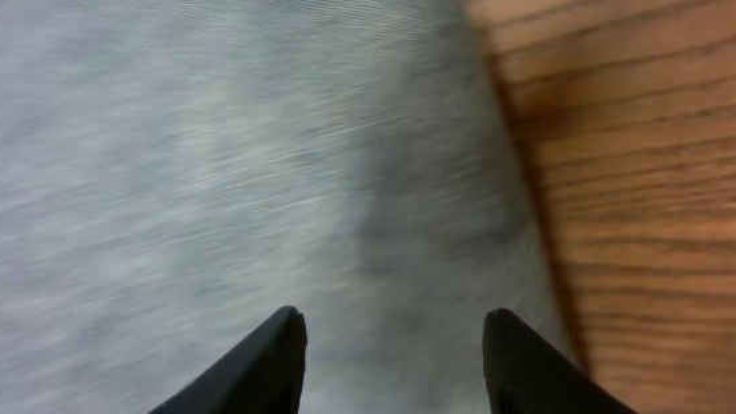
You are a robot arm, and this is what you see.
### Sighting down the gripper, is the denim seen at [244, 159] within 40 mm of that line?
no

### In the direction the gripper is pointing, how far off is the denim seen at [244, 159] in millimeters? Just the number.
73

